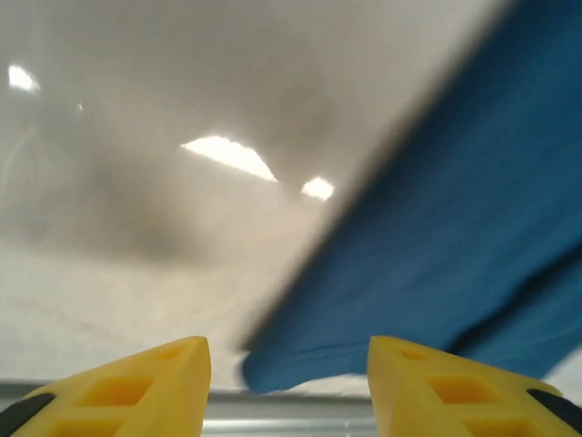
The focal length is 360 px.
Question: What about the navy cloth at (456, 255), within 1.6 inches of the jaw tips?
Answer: nope

